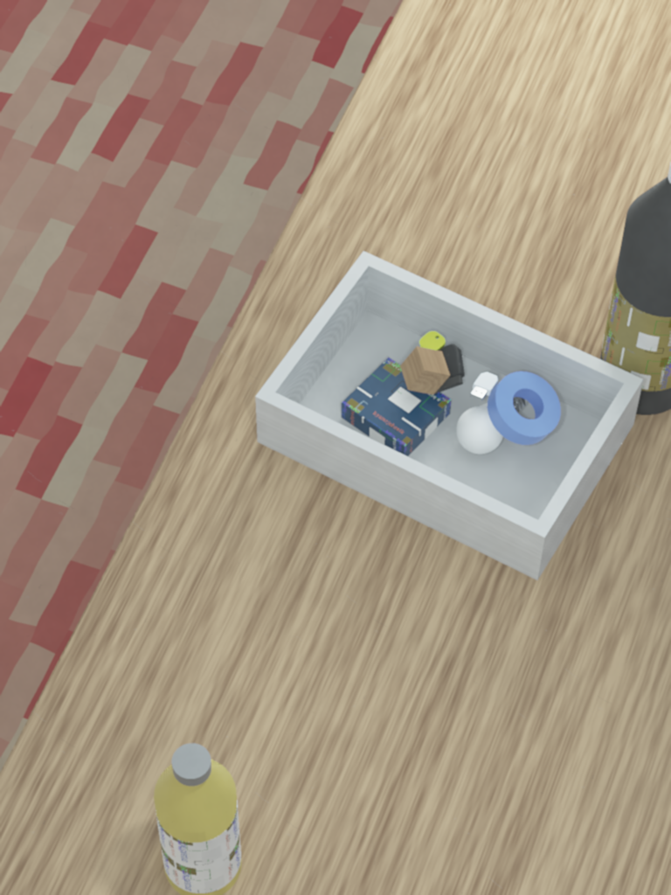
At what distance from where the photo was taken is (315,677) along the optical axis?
190.6cm

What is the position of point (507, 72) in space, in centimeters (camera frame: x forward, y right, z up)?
(231.5, 18.5, 40.4)

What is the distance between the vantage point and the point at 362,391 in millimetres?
2044

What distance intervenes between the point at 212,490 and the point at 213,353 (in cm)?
125.3

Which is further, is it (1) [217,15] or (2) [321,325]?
(1) [217,15]

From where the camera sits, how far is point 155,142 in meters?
3.488

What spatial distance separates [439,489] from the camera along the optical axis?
1.933m

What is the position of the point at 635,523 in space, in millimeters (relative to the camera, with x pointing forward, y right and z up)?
(1997, 279, -71)

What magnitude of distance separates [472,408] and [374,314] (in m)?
0.170

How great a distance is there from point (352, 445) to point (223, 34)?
1.817 m

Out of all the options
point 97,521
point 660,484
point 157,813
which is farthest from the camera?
point 97,521

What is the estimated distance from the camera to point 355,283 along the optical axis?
2.058 meters

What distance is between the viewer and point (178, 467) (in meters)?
2.029

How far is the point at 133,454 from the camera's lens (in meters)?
3.149

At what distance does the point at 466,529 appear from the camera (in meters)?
1.961

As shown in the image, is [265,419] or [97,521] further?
[97,521]

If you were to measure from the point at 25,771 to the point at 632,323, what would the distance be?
2.214ft
